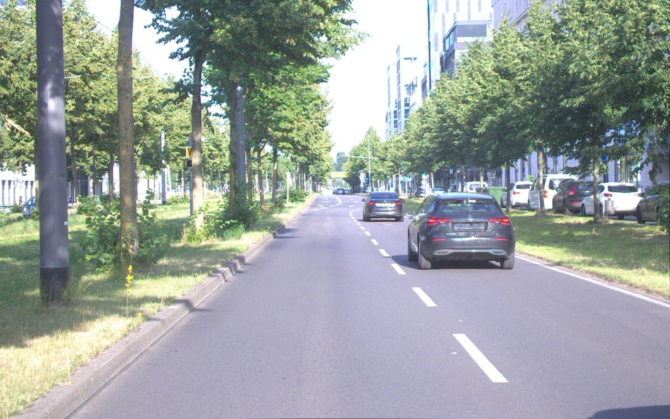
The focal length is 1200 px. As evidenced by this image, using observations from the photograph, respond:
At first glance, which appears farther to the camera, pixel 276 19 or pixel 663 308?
pixel 276 19

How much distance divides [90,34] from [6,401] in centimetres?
5383

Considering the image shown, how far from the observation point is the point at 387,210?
5492cm

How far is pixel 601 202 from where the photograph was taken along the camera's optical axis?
47763 mm

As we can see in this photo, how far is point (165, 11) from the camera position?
1070 inches

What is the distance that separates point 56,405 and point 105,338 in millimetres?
3240

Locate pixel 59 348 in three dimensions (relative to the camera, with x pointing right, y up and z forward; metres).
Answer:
(-2.31, -1.21, 10.13)

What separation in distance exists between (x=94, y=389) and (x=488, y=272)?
44.8 feet

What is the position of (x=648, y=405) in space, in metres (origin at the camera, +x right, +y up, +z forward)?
(2.21, -1.39, 8.38)

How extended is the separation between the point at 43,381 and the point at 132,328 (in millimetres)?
3175

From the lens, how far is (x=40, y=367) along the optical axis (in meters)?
8.93

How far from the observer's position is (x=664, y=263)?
2121 cm

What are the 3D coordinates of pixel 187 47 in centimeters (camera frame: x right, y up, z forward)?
(-336, 362, 2772)

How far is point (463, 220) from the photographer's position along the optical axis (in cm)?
2119

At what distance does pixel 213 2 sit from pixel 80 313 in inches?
584

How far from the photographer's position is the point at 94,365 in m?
9.24

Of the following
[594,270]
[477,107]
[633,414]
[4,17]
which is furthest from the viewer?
[477,107]

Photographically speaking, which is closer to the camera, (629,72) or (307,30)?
(307,30)

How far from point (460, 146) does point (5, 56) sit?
30.5m

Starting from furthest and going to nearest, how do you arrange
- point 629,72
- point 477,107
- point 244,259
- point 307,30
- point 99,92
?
1. point 99,92
2. point 477,107
3. point 629,72
4. point 307,30
5. point 244,259

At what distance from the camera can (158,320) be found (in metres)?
12.5

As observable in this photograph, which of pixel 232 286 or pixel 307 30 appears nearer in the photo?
pixel 232 286

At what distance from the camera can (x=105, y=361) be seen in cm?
950
